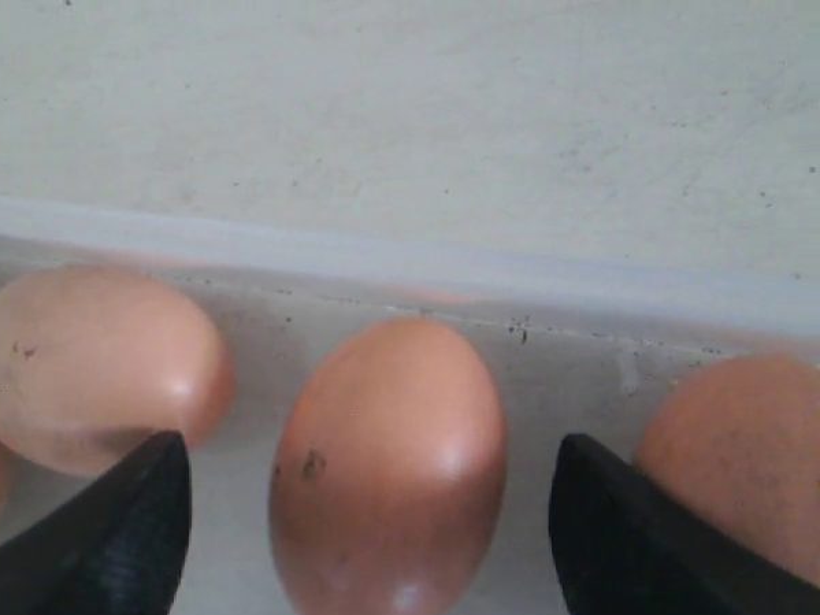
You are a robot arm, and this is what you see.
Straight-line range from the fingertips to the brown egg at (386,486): 15 millimetres.
